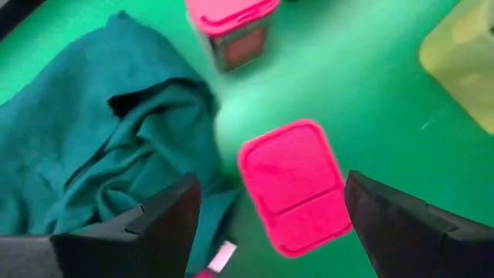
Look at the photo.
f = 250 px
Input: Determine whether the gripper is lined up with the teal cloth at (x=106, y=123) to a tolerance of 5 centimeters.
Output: No
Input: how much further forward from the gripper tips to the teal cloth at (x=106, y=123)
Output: Roughly 0.067 meters
